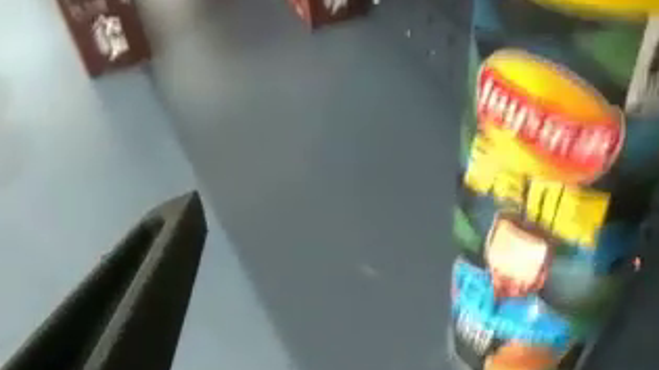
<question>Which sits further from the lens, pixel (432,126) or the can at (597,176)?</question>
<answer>Pixel (432,126)</answer>
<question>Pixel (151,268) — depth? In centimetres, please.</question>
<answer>About 10.1 centimetres</answer>
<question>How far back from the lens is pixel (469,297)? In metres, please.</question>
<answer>About 0.276 metres</answer>
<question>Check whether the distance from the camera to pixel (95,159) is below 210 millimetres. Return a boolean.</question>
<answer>False</answer>
